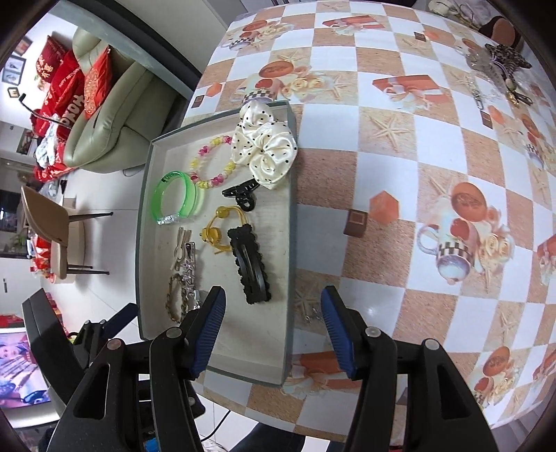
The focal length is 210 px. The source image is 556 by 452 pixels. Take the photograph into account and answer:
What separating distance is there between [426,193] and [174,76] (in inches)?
40.65

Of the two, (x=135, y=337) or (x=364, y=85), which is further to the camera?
(x=135, y=337)

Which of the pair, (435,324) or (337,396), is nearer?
(435,324)

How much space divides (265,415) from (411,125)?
0.381 meters

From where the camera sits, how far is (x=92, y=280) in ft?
4.466

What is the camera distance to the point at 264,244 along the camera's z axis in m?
0.219

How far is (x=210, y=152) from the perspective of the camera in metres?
0.254

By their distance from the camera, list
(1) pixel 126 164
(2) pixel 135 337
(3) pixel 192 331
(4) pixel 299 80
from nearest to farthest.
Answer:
(3) pixel 192 331, (4) pixel 299 80, (1) pixel 126 164, (2) pixel 135 337

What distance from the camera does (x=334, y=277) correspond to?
0.197 m

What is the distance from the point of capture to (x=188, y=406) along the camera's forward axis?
4.5 cm

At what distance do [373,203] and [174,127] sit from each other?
1281 mm

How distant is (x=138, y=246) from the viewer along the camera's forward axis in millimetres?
250

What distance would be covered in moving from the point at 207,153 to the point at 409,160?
0.240 m

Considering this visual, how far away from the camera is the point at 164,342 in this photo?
68mm

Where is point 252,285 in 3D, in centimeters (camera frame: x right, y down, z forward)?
(-2.0, 4.8, 21.3)

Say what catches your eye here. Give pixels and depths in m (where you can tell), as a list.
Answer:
- chair [52,229]
- patterned tablecloth [400,181]: 0.180 m
- shallow grey tray [144,223]: 0.259 m
- dotted cream scrunchie [266,148]: 0.177 m
- black scalloped clip [250,264]: 0.214 m

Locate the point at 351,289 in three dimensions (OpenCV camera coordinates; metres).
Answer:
(0.075, 0.049, 0.190)

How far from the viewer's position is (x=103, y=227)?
1.304 metres
